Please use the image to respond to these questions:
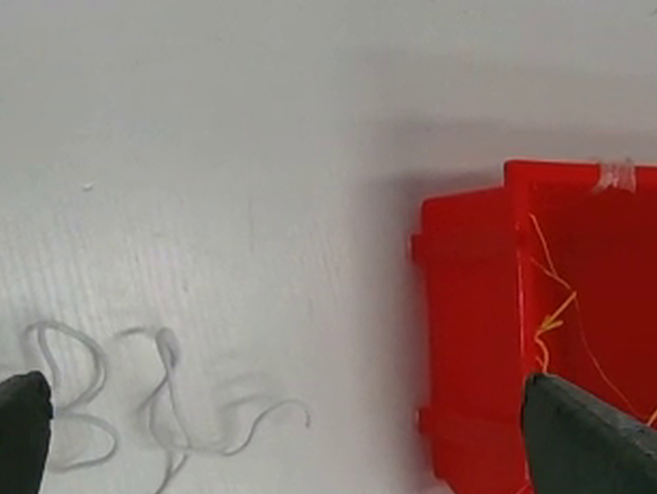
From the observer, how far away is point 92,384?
34.5 cm

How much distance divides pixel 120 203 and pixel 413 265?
15.8 cm

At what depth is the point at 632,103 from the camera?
53.5 cm

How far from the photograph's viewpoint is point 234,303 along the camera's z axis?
38.3 centimetres

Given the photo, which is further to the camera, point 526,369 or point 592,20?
point 592,20

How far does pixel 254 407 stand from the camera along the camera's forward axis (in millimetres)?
383

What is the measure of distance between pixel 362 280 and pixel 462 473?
0.11 metres

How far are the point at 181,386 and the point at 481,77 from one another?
9.40 inches

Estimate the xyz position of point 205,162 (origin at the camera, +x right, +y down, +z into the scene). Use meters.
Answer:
(-0.056, -0.038, 0.380)

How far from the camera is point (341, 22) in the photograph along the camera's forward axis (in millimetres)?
424

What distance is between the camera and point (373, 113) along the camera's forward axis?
43.0cm

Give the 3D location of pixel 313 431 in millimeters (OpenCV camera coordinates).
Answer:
(-7, 89, 399)

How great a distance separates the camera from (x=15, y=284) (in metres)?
0.33

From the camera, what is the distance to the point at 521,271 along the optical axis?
0.37 m

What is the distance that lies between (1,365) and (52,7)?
5.88 inches

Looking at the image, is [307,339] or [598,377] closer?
[307,339]

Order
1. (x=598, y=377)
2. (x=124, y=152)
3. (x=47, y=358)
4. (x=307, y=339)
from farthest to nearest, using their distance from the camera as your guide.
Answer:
(x=598, y=377) > (x=307, y=339) > (x=124, y=152) > (x=47, y=358)

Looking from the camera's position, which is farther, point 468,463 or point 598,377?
point 598,377

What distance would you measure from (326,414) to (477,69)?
207 millimetres

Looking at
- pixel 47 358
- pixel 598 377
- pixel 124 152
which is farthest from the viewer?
pixel 598 377

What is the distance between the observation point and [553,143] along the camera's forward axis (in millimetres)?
497

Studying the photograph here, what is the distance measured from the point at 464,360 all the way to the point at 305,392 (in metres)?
0.08

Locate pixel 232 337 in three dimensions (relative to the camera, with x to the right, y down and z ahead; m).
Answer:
(-0.044, 0.042, 0.381)
